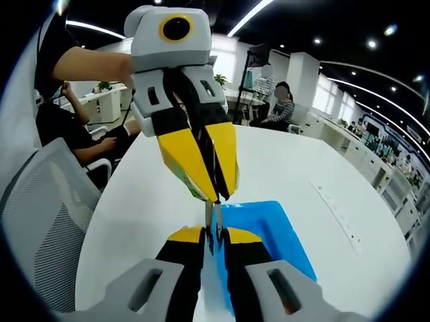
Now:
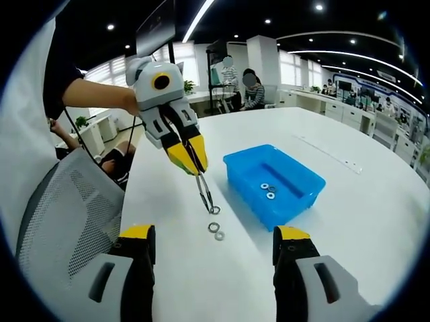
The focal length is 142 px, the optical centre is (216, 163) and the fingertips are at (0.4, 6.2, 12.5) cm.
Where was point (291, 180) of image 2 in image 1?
[281, 252]
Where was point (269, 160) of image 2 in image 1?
[269, 219]
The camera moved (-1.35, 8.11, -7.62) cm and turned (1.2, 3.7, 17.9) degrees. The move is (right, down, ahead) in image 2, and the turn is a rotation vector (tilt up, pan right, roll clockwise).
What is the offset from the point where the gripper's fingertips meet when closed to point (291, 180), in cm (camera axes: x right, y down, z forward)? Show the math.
Match in image 1: (281, 252)
Lens distortion: too large to triangulate
Depth by eye ≈ 25.8 cm
Right of the camera ≈ 15.4 cm
Down from the camera ≈ 3.5 cm
Offset = (right, down, depth) - fingertips = (15.4, 3.5, 25.8) - (0.4, 6.2, 12.5) = (15.0, -2.7, 13.3) cm
Would closing now pinch that exact spot? no
